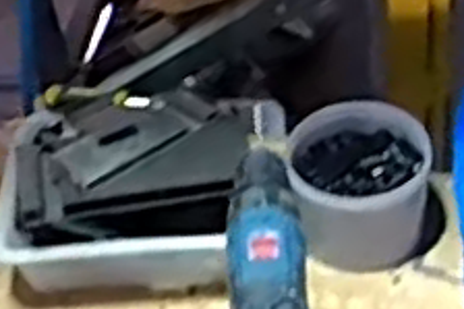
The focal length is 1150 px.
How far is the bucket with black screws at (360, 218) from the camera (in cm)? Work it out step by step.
Endpoints: (360, 100), (360, 272)
Physical size ≈ 14.2 cm
Size in pixels = 272 - 100 = 172 px
Depth = focal length * physical size / size in pixels = 1150 * 14.2 / 172 = 94.9 cm
